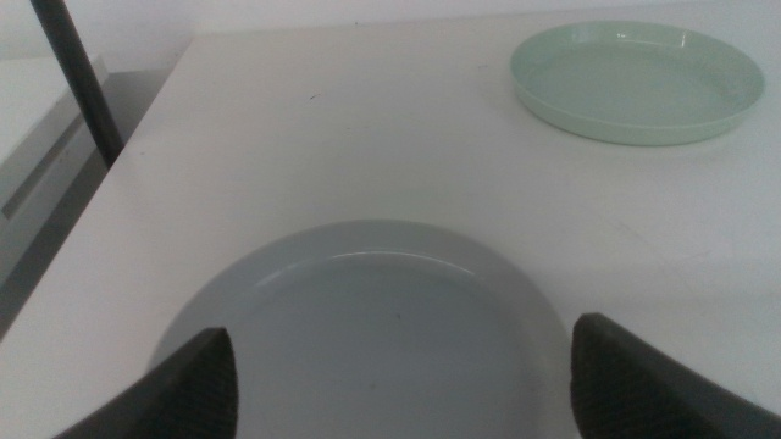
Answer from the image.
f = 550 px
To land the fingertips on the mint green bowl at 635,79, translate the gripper 205 mm to the right, 15 mm up and 384 mm forward.
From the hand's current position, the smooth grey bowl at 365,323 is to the left.
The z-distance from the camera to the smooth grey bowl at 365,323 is 276 mm.
